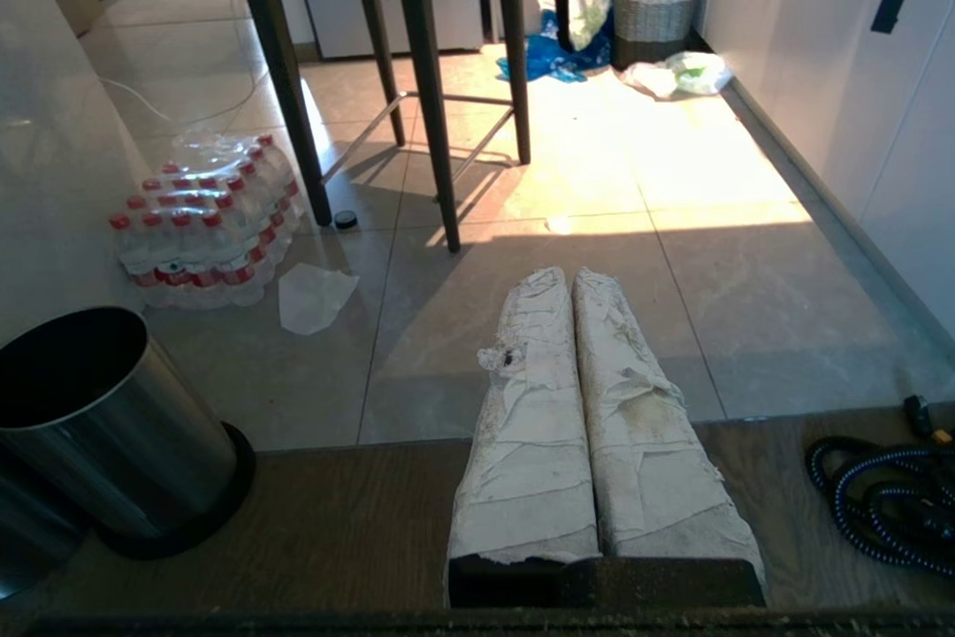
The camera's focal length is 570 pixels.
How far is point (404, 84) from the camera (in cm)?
201.8
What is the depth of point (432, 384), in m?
1.026
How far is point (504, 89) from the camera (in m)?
1.952
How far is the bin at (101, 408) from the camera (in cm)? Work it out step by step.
Real size ≈ 36.3 cm
Edges: (22, 335), (223, 521)
Apparent size = sqrt((223 - 22)^2 + (521 - 335)^2) = 274 px
Depth = focal length * real size / apparent size = 570 * 36.3 / 274 = 75.5 cm
